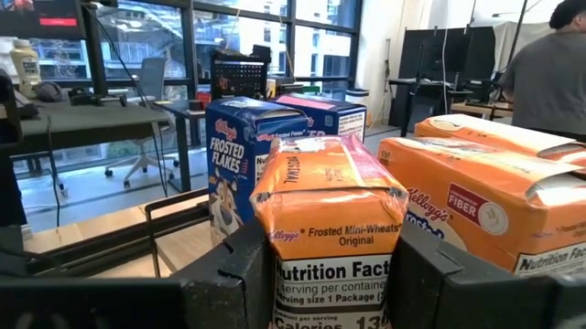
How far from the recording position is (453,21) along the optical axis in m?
3.97

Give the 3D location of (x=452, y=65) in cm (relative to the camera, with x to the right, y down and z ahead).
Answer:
(161.1, -104.1, 308.7)

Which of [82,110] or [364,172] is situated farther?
[82,110]

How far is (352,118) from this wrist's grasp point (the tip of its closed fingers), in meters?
0.14

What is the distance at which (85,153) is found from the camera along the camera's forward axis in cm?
301.7

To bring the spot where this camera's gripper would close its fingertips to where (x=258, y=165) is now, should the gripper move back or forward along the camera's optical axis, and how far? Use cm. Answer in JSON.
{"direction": "forward", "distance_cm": 6.6}

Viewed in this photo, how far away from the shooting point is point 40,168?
109.17 inches

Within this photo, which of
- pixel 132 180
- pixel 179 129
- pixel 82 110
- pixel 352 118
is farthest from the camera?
pixel 132 180

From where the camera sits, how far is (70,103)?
907mm

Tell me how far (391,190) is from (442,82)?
341.2cm

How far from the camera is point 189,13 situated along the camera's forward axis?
325.5 cm

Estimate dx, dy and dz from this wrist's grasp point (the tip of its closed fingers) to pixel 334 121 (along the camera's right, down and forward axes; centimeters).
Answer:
(1.6, -5.0, 10.9)

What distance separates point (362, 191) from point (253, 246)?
0.03m

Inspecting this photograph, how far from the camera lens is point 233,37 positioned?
143.31 inches

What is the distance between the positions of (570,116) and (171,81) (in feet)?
11.61

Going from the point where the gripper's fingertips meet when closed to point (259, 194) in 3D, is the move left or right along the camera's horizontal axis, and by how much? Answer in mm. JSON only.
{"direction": "left", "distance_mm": 21}

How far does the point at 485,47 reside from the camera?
299.2 centimetres

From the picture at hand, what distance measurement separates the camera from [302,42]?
432.7cm

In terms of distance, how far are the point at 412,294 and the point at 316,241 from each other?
1.02 inches

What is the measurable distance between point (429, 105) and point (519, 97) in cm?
117.6

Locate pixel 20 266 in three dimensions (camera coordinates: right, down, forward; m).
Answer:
(-0.361, 0.132, 0.381)

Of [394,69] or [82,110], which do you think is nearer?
[82,110]

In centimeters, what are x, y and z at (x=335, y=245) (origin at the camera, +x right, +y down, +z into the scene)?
(0.9, 2.1, 7.5)

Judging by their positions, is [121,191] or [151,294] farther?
[121,191]

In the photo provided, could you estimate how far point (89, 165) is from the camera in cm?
302.2

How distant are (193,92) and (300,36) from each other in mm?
1799

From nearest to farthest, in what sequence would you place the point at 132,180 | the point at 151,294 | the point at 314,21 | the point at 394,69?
the point at 151,294, the point at 132,180, the point at 314,21, the point at 394,69
